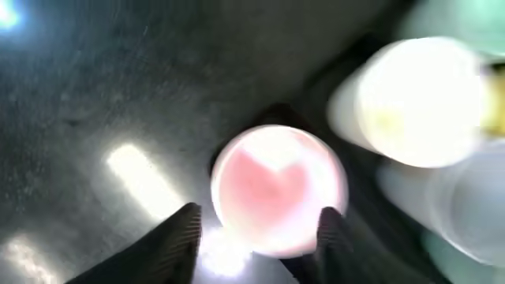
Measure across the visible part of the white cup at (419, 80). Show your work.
Physical span ≈ 7.6 cm
Endpoints: (390, 158), (436, 38)
Span in pixels = sqrt((436 - 390)^2 + (158 - 38)^2) = 129 px
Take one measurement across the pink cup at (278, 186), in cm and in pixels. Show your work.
Physical span ≈ 7.6 cm
Endpoints: (237, 237), (318, 139)
Span in pixels = sqrt((318 - 237)^2 + (237 - 139)^2) = 127 px
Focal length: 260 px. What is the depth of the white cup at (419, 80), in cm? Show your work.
Depth = focal length * physical span / span in pixels = 260 * 7.6 / 129 = 15.3 cm
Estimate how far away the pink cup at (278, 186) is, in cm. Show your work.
Depth = focal length * physical span / span in pixels = 260 * 7.6 / 127 = 15.6 cm
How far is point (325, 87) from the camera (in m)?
0.244
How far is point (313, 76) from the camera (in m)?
0.244
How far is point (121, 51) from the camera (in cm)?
23.0
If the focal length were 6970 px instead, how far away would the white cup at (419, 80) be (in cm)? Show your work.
Depth = focal length * physical span / span in pixels = 6970 * 7.6 / 129 = 410.6 cm
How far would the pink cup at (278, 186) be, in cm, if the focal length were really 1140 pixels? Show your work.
Depth = focal length * physical span / span in pixels = 1140 * 7.6 / 127 = 68.2 cm
